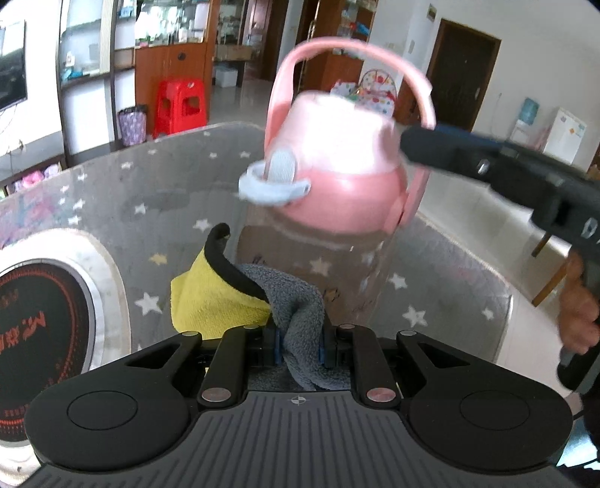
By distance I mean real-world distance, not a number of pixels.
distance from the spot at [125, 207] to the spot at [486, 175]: 423 mm
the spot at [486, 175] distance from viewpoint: 104 mm
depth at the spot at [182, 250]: 313 mm
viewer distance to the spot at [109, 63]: 1217 mm
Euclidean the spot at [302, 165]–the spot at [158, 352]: 105 mm
